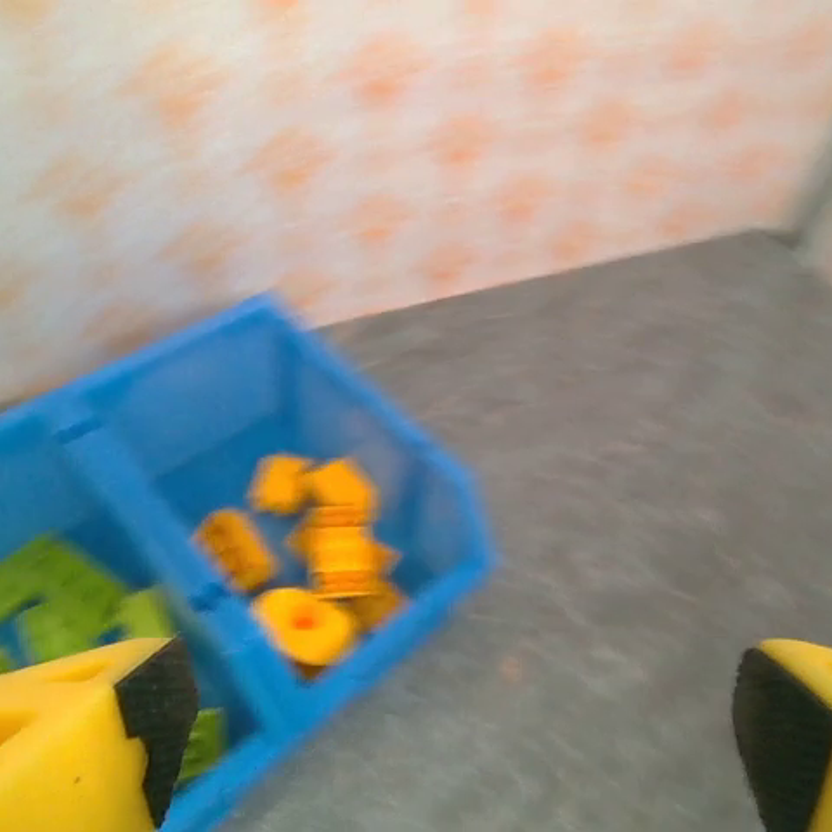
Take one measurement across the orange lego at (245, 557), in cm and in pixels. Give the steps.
Physical size ≈ 5.6 cm
Opposite edges: (211, 515), (265, 581)
Apparent size = sqrt((265 - 211)^2 + (581 - 515)^2) = 85 px
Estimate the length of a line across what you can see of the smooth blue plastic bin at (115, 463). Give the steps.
Physical size ≈ 24.7 cm
Opposite edges: (29, 402), (315, 728)
Apparent size = sqrt((315 - 29)^2 + (728 - 402)^2) = 434 px
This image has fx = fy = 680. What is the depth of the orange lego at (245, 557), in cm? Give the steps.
Depth = focal length * physical size / apparent size = 680 * 5.6 / 85 = 44.8 cm
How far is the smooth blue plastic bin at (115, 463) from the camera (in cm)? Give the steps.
Depth = focal length * physical size / apparent size = 680 * 24.7 / 434 = 38.7 cm
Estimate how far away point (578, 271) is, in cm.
72.8
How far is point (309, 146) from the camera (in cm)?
50.3
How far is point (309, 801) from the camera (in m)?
0.383
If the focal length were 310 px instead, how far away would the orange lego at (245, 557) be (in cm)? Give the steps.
Depth = focal length * physical size / apparent size = 310 * 5.6 / 85 = 20.4 cm
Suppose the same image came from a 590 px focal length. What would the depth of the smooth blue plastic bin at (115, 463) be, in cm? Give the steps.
Depth = focal length * physical size / apparent size = 590 * 24.7 / 434 = 33.6 cm
